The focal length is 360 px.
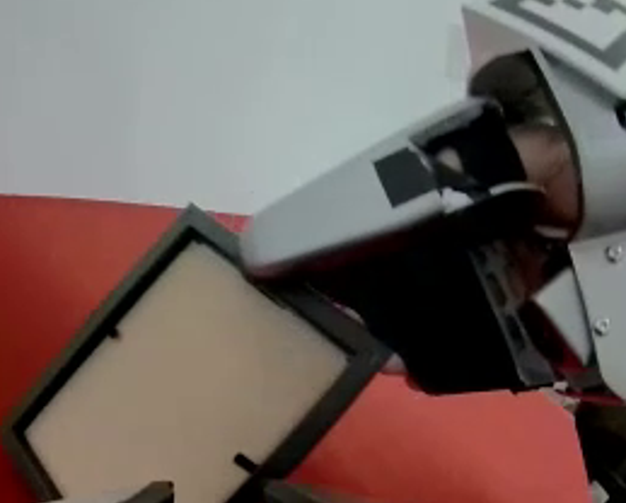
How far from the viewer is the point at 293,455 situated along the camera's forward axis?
0.354 feet

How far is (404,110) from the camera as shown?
1.24 meters

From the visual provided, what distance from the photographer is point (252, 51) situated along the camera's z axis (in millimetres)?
644

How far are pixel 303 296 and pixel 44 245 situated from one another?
0.34m

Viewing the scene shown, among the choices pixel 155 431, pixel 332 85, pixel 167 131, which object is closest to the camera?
pixel 155 431

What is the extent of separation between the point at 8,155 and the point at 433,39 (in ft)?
4.24

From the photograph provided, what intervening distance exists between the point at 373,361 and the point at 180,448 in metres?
0.07

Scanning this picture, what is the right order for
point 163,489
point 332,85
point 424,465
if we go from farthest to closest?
point 332,85
point 424,465
point 163,489

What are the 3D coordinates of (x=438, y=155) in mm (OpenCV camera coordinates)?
(42, -31, 123)

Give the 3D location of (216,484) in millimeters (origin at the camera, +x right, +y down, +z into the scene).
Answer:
(-30, 79, 105)

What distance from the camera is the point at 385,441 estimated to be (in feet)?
0.95

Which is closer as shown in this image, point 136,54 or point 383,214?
point 383,214

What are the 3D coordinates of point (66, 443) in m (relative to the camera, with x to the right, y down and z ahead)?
(-0.102, 0.081, 0.117)

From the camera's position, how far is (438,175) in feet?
0.39

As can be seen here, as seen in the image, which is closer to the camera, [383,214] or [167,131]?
[383,214]

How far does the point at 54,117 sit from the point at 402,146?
0.49m

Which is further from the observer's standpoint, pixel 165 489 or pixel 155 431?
pixel 155 431

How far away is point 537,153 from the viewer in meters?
0.12

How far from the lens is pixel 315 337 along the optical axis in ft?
0.42

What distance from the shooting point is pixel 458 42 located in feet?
4.50

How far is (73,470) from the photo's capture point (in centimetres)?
11.1

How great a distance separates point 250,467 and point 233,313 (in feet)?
0.19

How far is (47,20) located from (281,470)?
0.54 m
